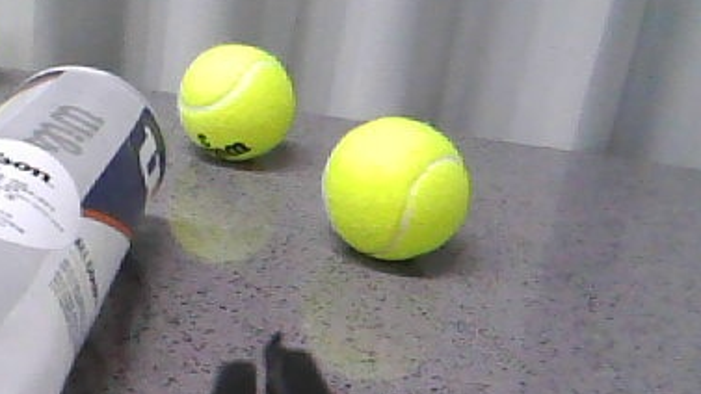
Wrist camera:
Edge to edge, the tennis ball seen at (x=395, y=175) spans 2.5 inches.
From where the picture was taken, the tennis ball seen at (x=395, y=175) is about 15.8 inches away.
